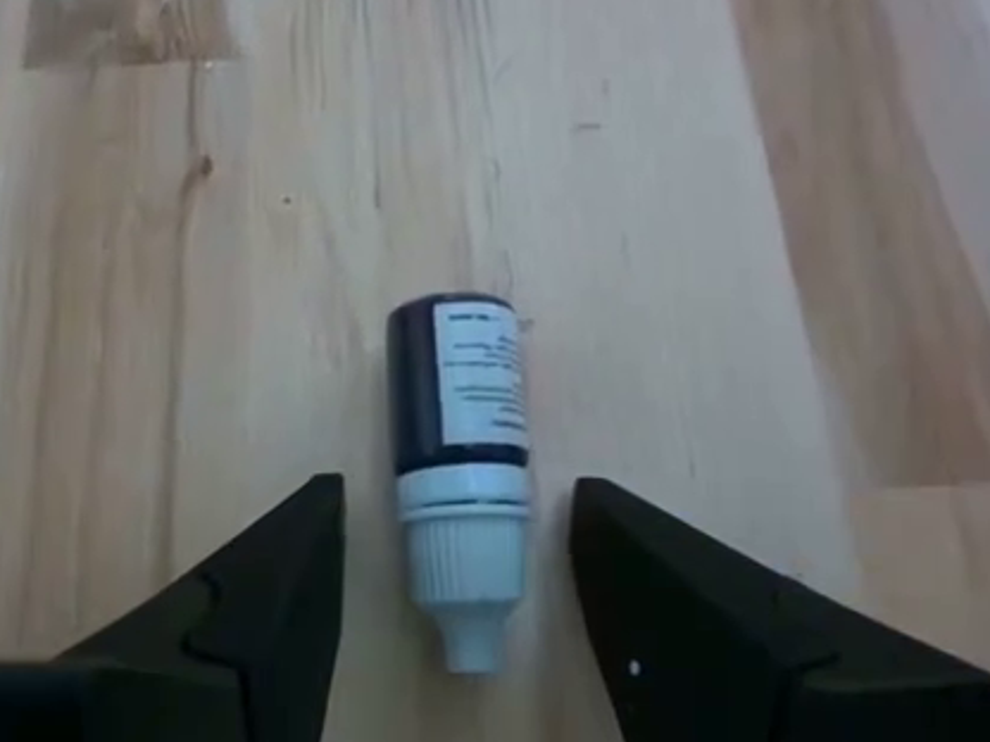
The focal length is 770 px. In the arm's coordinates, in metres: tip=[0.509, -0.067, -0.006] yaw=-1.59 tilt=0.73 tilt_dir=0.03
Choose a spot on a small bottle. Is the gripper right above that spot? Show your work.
Small bottle: at (460, 469)
Going straight down, the gripper lands at: (463, 510)
Offset right in the picture ≈ -0.001 m
Offset up in the picture ≈ 0.002 m
Picture right, in the arm's axes = (cos(yaw), sin(yaw)) = (cos(-1.59), sin(-1.59)) = (-0.019, -1.000)
Picture up, in the arm's axes = (-sin(yaw), cos(yaw)) = (1.000, -0.019)
Move = offset right × picture right + offset up × picture up = -0.001 × (-0.019, -1.000) + 0.002 × (1.000, -0.019) = (0.002, 0.001) m
Target = tip + move = (0.509, -0.067) + (0.002, 0.001) = (0.511, -0.066) m
Distance to move = √(0.002² + 0.001²) = 0.002 m
Lined up (within 0.02 m)? 0.002 < 0.02, so yes
